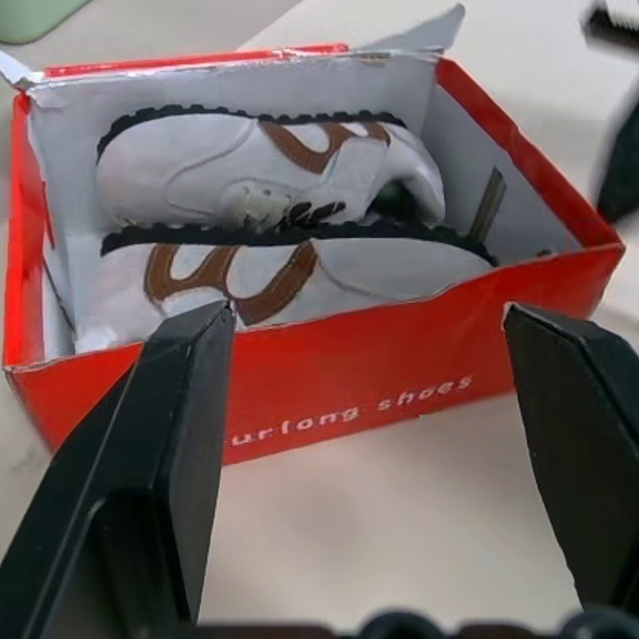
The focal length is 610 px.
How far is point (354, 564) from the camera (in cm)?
20.1
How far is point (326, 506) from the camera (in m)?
0.215
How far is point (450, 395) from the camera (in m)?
0.235
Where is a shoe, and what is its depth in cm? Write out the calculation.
Pixel: (175, 168)
Edge pixels: (99, 164), (439, 176)
Span in the image = √((439 − 99)² + (176 − 164)²) = 340 px
True span ≈ 15.2 cm
Distance = focal length × true span ÷ span in the image = 610 × 15.2 ÷ 340 = 27.3 cm
